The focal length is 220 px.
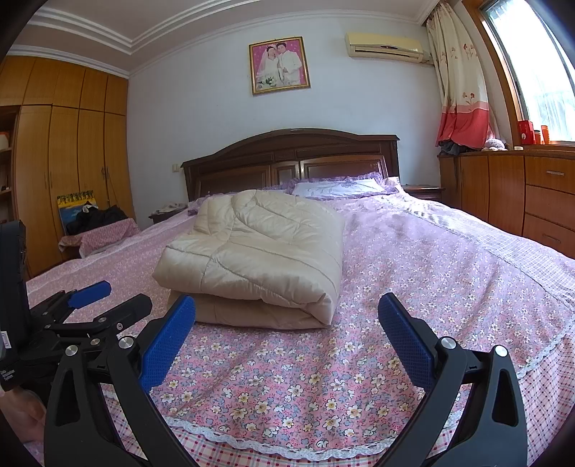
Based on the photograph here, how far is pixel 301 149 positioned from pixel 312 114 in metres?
0.366

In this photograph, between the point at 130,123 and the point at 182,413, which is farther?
the point at 130,123

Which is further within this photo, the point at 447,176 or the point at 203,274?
the point at 447,176

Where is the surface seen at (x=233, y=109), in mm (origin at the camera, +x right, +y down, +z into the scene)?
(-504, -1229, 1892)

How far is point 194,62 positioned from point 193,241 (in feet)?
8.588

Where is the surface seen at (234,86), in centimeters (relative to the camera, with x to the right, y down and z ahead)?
(-49.9, -148.3, 182.3)

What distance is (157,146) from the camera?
2.075 m

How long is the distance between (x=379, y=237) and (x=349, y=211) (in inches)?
15.46

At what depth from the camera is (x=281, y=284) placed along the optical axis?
0.198 m

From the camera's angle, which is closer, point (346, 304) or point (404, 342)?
point (404, 342)

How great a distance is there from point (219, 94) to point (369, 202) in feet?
6.000

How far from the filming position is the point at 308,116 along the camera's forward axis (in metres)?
1.835

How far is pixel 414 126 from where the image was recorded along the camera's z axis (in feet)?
5.554

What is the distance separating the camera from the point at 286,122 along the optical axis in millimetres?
1875

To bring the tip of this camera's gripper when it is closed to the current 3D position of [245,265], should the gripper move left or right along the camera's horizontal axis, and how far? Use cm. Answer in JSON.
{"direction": "left", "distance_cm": 4.0}

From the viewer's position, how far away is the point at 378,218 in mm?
701

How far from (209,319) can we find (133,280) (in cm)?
29.6

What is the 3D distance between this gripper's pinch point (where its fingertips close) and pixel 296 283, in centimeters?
6.9

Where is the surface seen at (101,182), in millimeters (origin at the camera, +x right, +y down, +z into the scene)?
(-1990, -566, 1743)

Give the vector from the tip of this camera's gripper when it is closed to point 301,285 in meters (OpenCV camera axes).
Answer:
(0.014, 0.009, 0.067)

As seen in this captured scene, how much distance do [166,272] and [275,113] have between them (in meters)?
2.026

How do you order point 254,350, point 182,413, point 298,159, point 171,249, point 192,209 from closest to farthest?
point 182,413 < point 254,350 < point 171,249 < point 192,209 < point 298,159

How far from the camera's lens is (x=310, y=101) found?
179.1cm

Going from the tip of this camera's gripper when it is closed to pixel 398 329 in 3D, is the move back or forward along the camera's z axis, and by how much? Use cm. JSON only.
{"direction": "back", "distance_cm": 4.5}

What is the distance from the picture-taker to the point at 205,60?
69.21 inches

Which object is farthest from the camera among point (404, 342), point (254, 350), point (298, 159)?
point (298, 159)

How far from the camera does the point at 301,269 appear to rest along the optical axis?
0.687 ft
